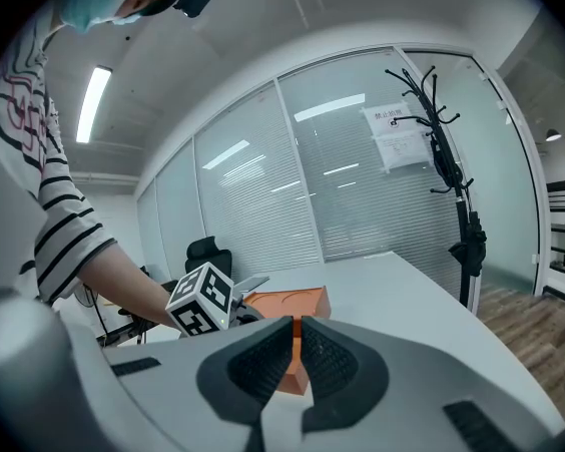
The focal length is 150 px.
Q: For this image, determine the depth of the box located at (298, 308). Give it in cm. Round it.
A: about 32 centimeters
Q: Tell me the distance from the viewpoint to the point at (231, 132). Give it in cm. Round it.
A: about 131 centimeters
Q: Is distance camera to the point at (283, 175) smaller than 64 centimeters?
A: no
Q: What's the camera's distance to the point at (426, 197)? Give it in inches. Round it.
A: about 28 inches
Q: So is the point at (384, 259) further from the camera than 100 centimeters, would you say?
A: no
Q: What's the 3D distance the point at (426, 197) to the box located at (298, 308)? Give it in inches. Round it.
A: about 40 inches
